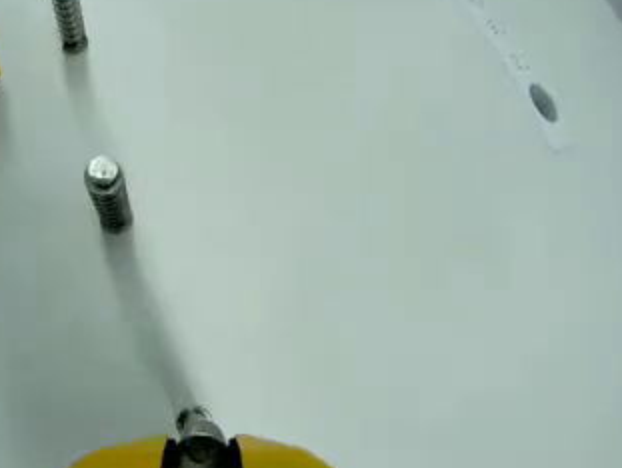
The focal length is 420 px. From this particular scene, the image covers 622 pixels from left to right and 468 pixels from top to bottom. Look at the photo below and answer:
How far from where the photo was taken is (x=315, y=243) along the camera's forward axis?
0.732ft

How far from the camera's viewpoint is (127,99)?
0.691ft

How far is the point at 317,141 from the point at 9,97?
0.183 m

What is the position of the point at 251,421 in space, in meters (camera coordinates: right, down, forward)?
(-0.025, 0.089, 0.186)

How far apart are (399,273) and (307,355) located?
0.071m

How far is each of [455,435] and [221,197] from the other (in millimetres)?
193

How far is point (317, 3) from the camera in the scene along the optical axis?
11.11 inches

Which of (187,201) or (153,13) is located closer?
(187,201)

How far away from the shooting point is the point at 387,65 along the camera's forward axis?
0.283 meters

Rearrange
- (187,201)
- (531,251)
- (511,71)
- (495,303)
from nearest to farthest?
(187,201)
(495,303)
(531,251)
(511,71)

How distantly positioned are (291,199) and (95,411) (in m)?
0.146

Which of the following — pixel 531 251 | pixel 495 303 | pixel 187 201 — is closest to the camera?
pixel 187 201

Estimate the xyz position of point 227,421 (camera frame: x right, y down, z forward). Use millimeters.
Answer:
(-36, 88, 182)

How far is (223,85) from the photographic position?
23.3cm

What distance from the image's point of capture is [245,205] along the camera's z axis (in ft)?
0.708

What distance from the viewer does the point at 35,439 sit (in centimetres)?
14.7

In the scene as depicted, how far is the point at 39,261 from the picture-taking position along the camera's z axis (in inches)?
6.73

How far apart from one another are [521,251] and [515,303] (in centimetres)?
3.8

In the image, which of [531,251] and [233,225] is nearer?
[233,225]

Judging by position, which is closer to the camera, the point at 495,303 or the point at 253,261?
the point at 253,261

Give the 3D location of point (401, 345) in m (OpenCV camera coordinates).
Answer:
(0.052, 0.060, 0.224)

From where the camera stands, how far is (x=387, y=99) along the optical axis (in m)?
0.272

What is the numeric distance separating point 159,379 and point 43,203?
0.106 metres
